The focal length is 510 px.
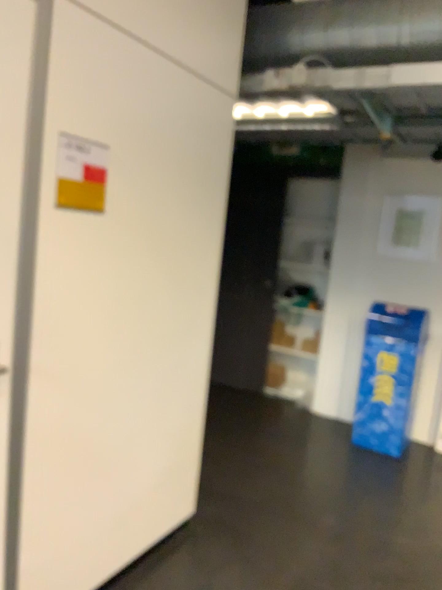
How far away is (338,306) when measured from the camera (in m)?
4.27

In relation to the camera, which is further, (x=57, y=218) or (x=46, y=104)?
(x=57, y=218)

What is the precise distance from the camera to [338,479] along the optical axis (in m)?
3.19

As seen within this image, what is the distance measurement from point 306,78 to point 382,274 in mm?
2228

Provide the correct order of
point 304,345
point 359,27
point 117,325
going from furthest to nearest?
1. point 304,345
2. point 359,27
3. point 117,325

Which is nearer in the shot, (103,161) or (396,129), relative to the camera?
(103,161)

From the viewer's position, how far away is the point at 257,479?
3.07 metres

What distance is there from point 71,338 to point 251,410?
9.51ft

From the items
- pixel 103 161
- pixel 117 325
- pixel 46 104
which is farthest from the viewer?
pixel 117 325

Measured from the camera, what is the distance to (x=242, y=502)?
2.79m

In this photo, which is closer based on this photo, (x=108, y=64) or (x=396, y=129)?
(x=108, y=64)

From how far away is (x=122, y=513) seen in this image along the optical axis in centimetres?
204

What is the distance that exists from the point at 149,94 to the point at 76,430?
1.21m

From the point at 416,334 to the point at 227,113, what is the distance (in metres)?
2.15

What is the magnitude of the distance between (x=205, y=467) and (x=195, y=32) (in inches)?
93.9

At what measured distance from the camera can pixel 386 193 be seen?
4.03 m

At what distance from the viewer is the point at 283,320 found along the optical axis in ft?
15.7

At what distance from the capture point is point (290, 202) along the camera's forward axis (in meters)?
4.77

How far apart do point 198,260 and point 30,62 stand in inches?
43.5

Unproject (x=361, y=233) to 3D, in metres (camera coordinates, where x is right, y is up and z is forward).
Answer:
(1.15, 0.50, 4.16)

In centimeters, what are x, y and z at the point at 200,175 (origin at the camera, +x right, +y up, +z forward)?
(-9, 51, 218)

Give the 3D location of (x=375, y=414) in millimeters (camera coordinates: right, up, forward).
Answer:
(1121, -889, 3697)

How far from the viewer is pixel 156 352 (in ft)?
6.87
